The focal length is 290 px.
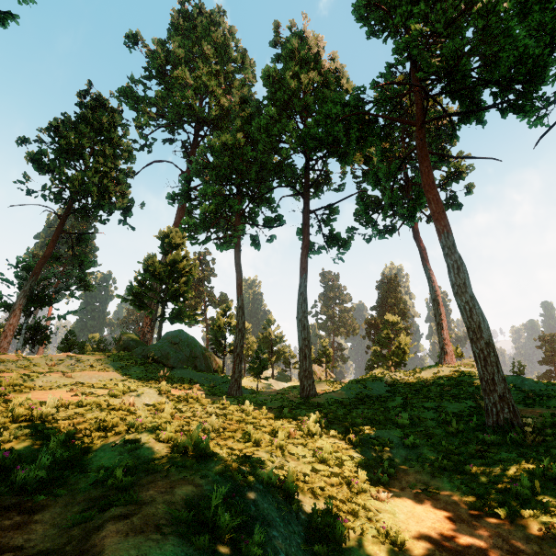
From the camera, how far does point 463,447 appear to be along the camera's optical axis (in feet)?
30.8

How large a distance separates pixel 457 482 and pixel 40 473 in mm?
9006

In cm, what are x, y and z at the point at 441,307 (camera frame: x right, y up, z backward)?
(1199, -214, -2157)

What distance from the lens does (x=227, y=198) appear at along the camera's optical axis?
81.8 feet

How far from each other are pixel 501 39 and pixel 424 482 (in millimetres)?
16471

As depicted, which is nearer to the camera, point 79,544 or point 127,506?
point 79,544

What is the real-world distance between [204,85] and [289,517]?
40867 millimetres

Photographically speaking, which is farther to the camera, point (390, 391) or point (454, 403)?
point (390, 391)

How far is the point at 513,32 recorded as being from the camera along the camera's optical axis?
39.4 ft

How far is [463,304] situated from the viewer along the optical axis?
11.3 meters

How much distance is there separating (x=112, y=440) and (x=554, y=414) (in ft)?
46.4

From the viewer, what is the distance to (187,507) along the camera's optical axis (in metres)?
4.24

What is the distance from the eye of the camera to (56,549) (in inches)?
134

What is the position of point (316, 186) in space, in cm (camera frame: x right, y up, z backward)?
(338, 803, -2564)

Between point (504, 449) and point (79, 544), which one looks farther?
point (504, 449)

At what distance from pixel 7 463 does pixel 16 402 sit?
8.95ft

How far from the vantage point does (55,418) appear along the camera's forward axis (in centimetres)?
740

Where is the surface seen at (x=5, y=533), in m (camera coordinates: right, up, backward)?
(-3.44, -3.23, -3.73)

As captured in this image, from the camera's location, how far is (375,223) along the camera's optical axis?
25672 millimetres

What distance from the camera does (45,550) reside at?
3.42 metres

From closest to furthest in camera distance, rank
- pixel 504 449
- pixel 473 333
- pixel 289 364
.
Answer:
pixel 504 449 < pixel 473 333 < pixel 289 364

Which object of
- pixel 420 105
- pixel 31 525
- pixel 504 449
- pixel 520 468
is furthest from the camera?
pixel 420 105

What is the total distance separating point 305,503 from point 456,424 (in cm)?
831
